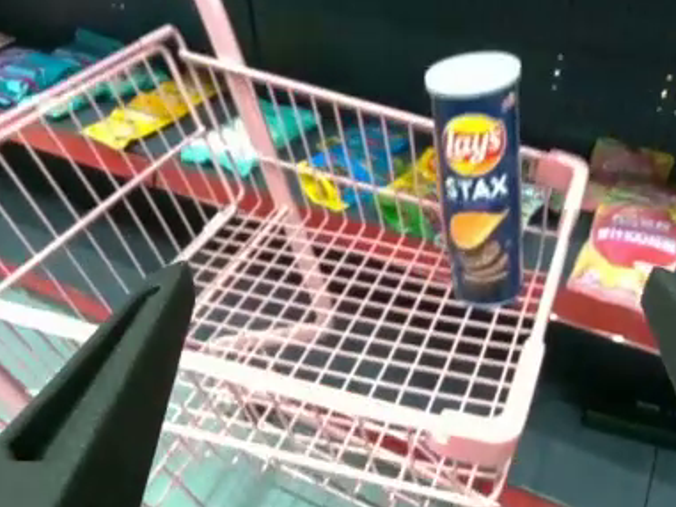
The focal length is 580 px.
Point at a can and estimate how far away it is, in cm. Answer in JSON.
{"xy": [476, 178], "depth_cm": 44.7}
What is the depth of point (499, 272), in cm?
50.3
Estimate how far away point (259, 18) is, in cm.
98.4
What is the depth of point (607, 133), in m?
0.848
